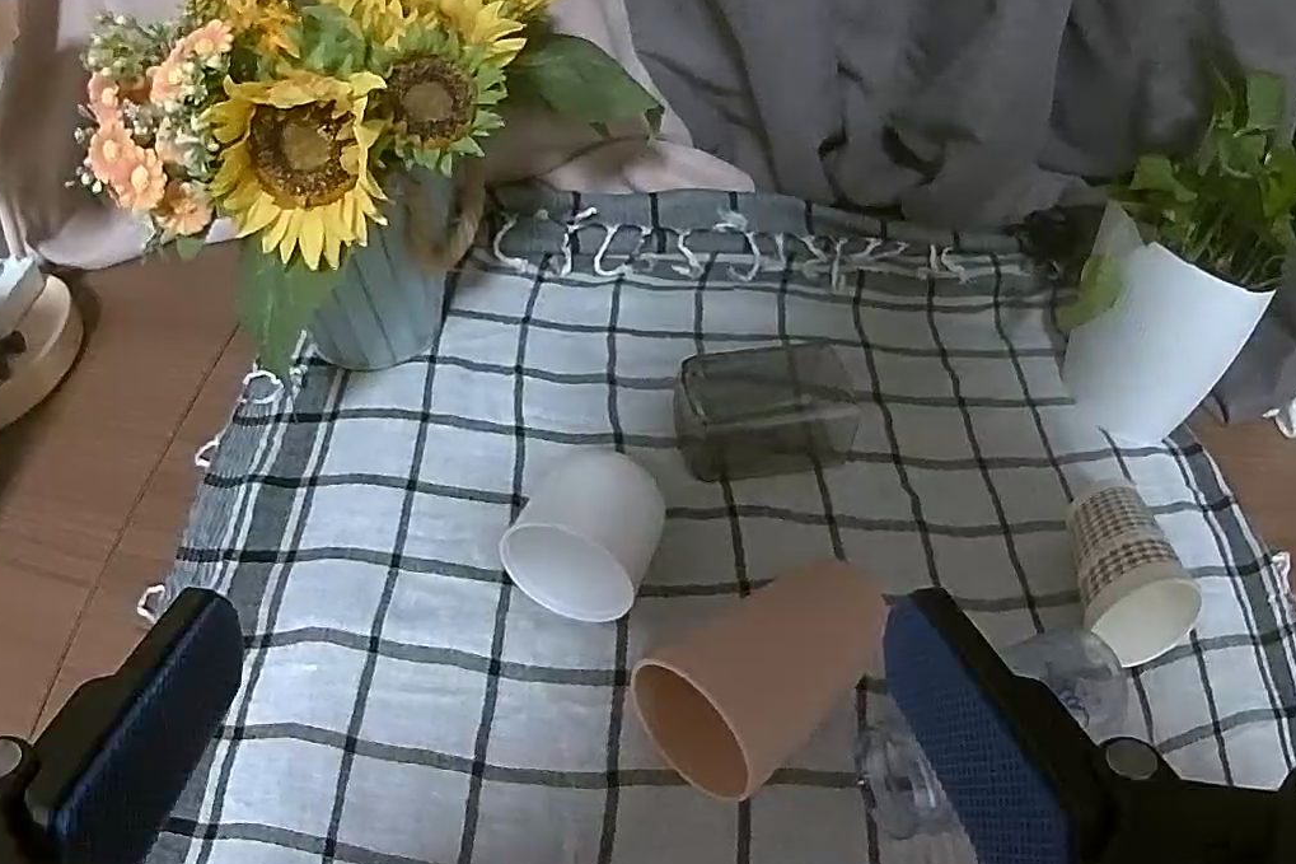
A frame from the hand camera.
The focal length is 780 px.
I'm curious how wide the white cup seen at (581, 543) is. Tell me briefly. To grasp the white cup seen at (581, 543), the gripper must open about 6.3cm.
How far does the camera sit from the blue vase seen at (383, 314)? Tell me briefly. Looking through the camera, the blue vase seen at (383, 314) is about 48.8cm away.
Quick one: depth of the white cup seen at (581, 543)? Tell me briefly. From the viewpoint of this photo, the white cup seen at (581, 543) is 34.7cm away.
